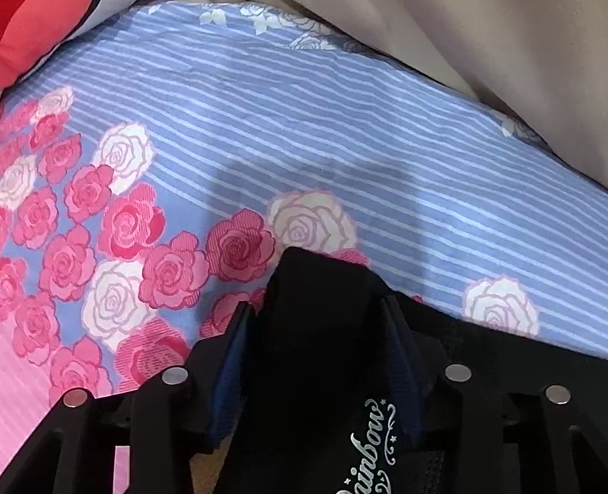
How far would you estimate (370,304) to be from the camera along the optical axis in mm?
124

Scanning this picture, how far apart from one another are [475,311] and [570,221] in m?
0.08

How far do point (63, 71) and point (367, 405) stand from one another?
11.14 inches

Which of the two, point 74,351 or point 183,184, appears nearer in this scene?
point 74,351

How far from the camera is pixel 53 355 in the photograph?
12.1cm

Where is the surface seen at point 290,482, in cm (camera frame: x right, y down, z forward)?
(-0.5, 7.4, 9.1)

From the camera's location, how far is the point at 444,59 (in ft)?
0.49

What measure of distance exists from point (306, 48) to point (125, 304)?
0.561 ft

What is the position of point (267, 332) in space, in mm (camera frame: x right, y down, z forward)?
(-13, 29, 116)

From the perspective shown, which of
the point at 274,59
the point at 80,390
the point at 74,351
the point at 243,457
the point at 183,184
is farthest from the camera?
the point at 274,59

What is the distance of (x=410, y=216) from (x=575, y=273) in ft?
0.31

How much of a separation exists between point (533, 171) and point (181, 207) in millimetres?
184

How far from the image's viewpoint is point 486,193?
0.15 m

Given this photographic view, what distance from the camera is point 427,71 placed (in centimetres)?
17.0

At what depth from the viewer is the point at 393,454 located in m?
0.10

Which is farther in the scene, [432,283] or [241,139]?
[241,139]

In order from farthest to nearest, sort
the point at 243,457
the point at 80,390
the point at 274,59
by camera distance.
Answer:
the point at 274,59 → the point at 243,457 → the point at 80,390

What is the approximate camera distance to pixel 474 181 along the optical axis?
157 mm

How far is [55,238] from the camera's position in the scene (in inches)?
5.61

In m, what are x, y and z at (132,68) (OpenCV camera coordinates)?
(-0.113, -0.113, 0.185)

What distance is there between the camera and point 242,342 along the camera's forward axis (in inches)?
4.01

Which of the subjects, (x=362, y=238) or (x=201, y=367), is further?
(x=362, y=238)

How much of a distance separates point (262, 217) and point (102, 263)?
3.02 inches
